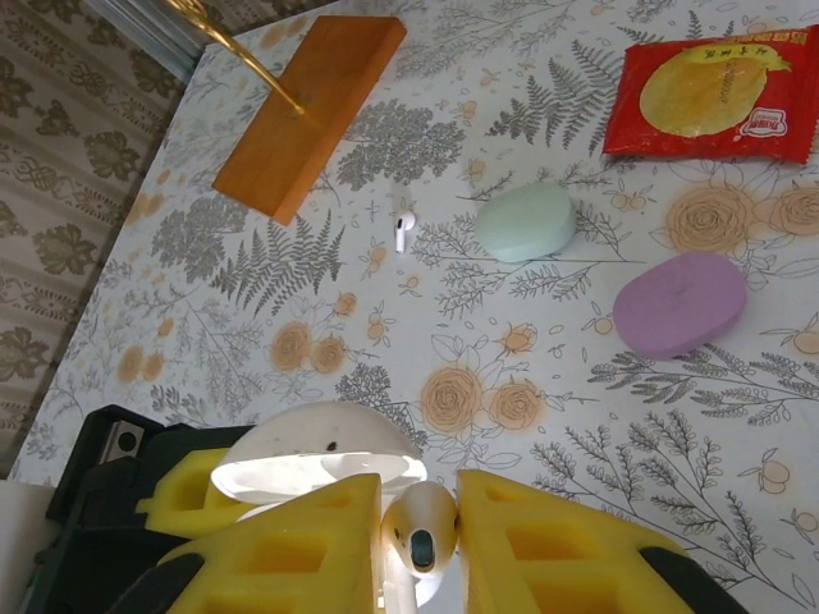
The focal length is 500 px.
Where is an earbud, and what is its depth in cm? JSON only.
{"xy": [405, 223], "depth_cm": 35.8}
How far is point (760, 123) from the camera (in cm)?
25.1
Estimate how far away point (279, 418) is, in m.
0.11
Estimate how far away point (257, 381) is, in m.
0.39
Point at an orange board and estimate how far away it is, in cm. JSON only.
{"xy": [283, 152], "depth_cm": 46.2}
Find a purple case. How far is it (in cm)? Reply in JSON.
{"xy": [683, 301], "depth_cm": 23.1}
